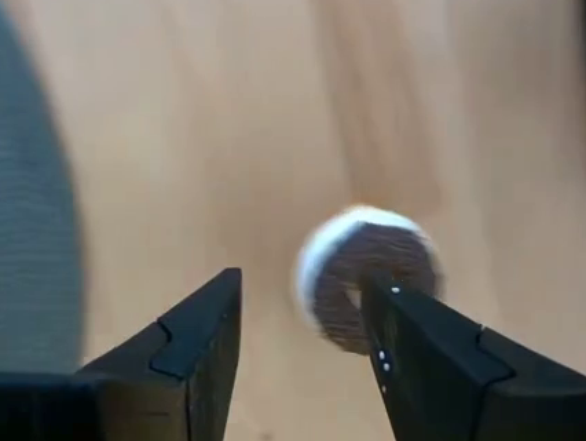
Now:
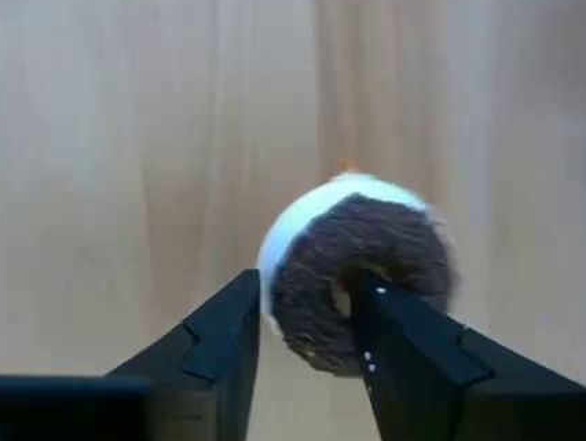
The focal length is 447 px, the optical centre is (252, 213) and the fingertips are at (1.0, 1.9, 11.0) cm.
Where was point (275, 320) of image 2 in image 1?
[314, 316]
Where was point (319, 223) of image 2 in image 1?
[337, 244]
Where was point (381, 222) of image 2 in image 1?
[382, 241]
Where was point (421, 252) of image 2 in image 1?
[413, 260]
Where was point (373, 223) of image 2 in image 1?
[376, 242]
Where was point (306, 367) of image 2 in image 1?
[337, 350]
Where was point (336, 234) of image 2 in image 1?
[350, 252]
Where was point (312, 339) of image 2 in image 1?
[340, 328]
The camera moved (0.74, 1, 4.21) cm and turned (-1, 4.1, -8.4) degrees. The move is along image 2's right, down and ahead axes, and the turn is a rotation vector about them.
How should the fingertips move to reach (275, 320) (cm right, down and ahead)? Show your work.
Match in image 1: (314, 316)
Lens distortion: small
Without the rotation = (314, 316) rotated by (1, -4.1, 8.4) degrees = (267, 313)
Disparity in x = 267 − 275 = -8 px, too small to triangulate
Depth by eye ≈ 9.7 cm
Right of the camera = (x − centre x) × depth / focal length = (275 − 252) × 9.7 / 447 = 0.5 cm
Down from the camera = (y − centre y) × depth / focal length = (320 − 213) × 9.7 / 447 = 2.3 cm
Offset = (right, down, depth) − fingertips = (0.5, 2.3, 9.7) − (1.0, 1.9, 11.0) = (-0.5, 0.4, -1.3) cm
Between the fingers? yes
